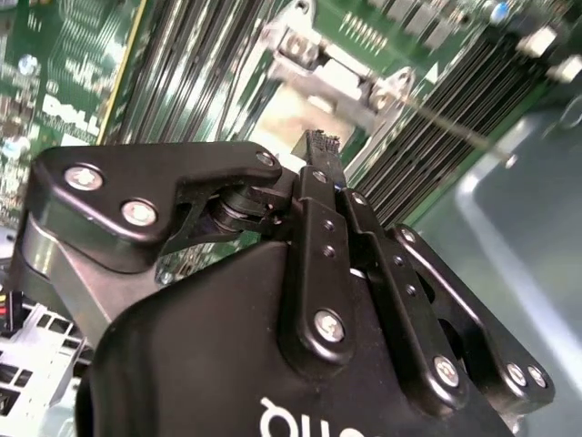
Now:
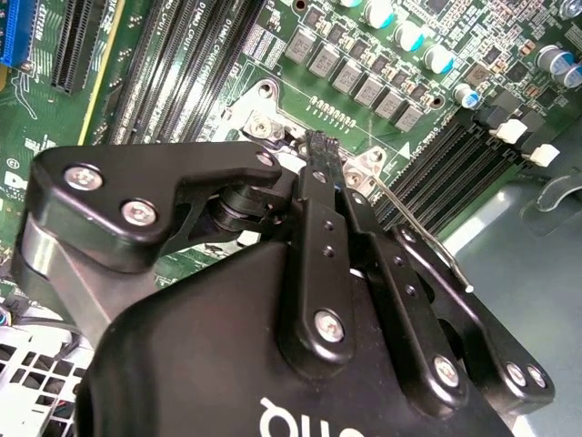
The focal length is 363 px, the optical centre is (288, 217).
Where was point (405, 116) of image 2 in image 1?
[434, 33]
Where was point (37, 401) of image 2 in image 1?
[63, 345]
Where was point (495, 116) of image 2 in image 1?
[524, 23]
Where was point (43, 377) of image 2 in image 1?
[67, 324]
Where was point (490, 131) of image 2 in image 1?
[519, 43]
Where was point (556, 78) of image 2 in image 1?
out of view
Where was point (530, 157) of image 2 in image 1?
[556, 70]
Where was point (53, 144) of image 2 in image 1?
[92, 67]
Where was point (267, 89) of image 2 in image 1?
[303, 6]
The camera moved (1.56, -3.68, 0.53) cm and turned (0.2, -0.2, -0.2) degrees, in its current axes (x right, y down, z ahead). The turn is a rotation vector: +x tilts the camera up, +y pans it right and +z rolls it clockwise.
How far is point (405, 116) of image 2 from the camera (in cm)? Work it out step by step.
In image 1: (434, 33)
Lens distortion: small
With the camera's turn undone = (434, 33) rotated by (-0.2, 0.2, 0.2) degrees = (436, 35)
Disparity in y = 35 - 116 = -81 px
Pixels from centre = 35 - 217 = -182 px
Depth = (focal length * move down - pixels from centre * move ahead) / disparity = (363 * (-3.68) - (-182) * 0.53) / (-81) = (-1335.84 - (-96.46)) / (-81) = -1239.38 / (-81) = 15.3 cm
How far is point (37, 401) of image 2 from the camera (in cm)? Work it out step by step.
In image 1: (63, 345)
Lens distortion: small
With the camera's turn undone = (63, 345) rotated by (-0.2, 0.2, 0.2) degrees = (64, 345)
Disparity in y = 345 - 401 = -56 px
Pixels from centre = 345 - 217 = 128 px
Depth = (focal length * move down - pixels from centre * move ahead) / disparity = (363 * (-3.68) - 128 * 0.53) / (-56) = (-1335.84 - 67.84) / (-56) = -1403.68 / (-56) = 25.1 cm
